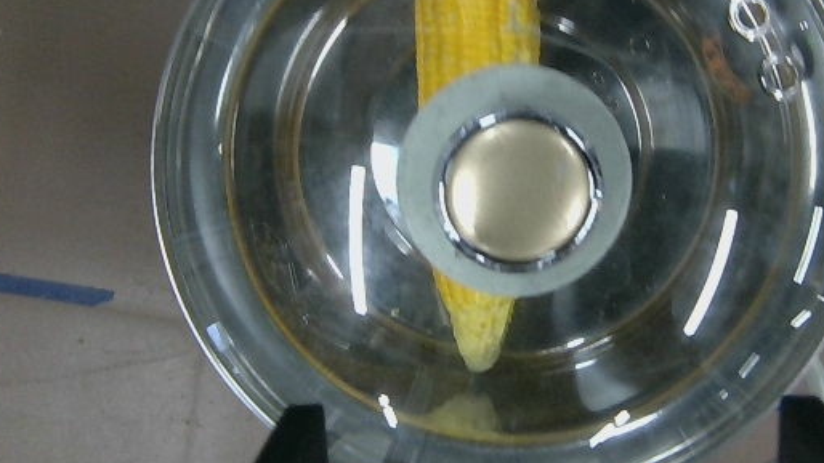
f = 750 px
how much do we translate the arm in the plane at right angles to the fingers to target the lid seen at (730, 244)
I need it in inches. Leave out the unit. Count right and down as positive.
(+3.3, -0.1)
